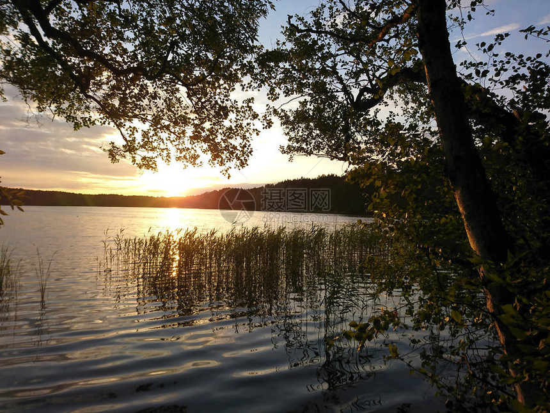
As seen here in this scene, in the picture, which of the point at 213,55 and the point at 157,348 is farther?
the point at 213,55

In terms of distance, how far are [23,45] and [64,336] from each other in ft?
29.2

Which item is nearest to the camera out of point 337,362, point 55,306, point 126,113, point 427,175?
point 427,175

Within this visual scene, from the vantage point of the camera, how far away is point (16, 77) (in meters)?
11.0

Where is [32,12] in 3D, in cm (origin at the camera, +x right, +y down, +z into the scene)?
(-749, -600, 979)

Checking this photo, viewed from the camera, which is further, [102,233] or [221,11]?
[102,233]

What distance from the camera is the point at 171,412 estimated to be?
161 inches

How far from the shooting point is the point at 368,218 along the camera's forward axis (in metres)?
60.1

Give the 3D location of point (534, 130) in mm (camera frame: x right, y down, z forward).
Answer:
(2934, -859, 3570)

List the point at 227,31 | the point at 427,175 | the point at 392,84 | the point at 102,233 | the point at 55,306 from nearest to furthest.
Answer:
the point at 427,175
the point at 392,84
the point at 55,306
the point at 227,31
the point at 102,233

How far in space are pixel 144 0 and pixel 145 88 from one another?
9.31 ft

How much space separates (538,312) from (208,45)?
1143 cm

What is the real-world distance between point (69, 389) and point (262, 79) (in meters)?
11.6

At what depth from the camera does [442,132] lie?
11.0 feet

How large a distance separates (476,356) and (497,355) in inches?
16.3

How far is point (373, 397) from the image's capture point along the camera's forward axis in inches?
176

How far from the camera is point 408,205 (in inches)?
179

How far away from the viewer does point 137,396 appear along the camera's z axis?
4.46 m

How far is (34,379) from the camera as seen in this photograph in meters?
4.89

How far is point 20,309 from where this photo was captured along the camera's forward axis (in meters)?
8.54

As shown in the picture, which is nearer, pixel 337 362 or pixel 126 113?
pixel 337 362

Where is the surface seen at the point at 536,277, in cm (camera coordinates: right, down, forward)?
(231, 63, 279)

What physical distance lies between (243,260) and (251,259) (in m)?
0.42
